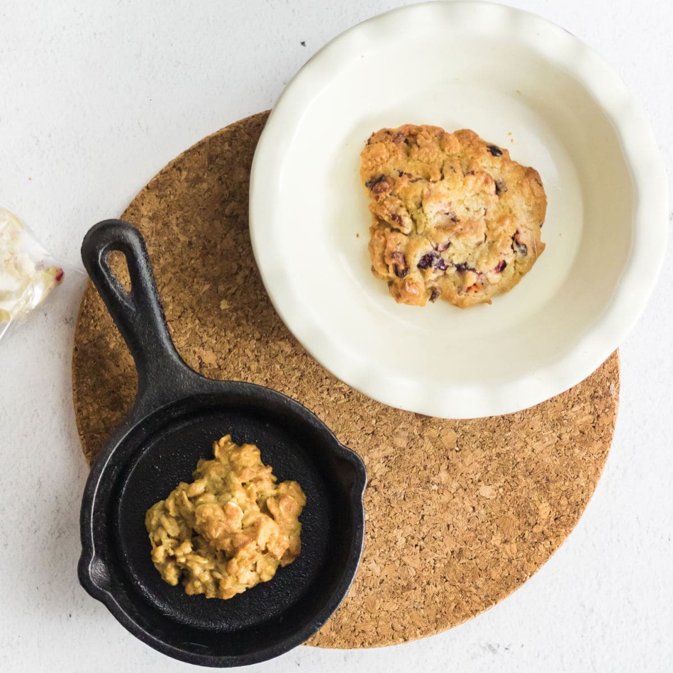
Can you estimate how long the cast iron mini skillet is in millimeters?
About 157 mm.
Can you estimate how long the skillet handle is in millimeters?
About 60 mm.
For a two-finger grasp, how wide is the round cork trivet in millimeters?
About 194 mm.
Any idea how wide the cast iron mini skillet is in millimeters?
About 91 mm.
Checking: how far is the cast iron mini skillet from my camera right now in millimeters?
About 356 mm.
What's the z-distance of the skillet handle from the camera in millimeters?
About 330 mm.
